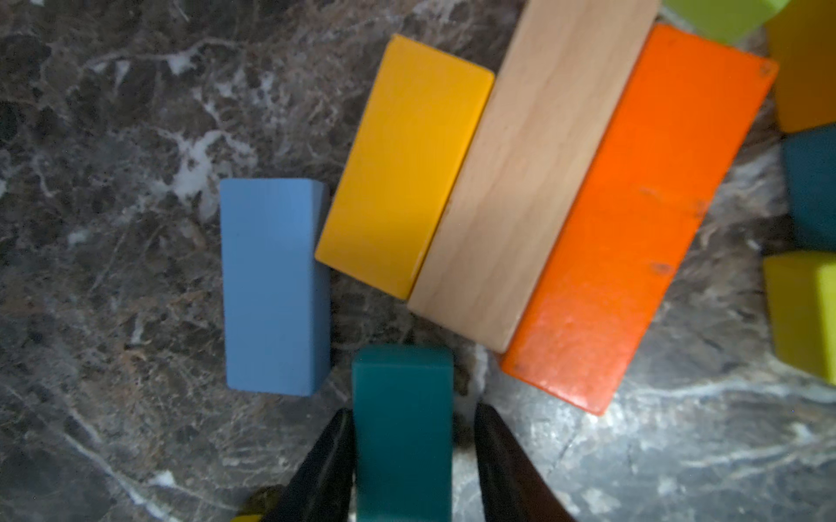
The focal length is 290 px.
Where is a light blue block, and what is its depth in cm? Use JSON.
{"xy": [271, 285], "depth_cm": 8.6}
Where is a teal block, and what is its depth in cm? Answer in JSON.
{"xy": [403, 429], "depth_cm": 8.4}
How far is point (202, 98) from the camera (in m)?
0.099
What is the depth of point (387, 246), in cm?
8.0
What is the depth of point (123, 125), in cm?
10.4
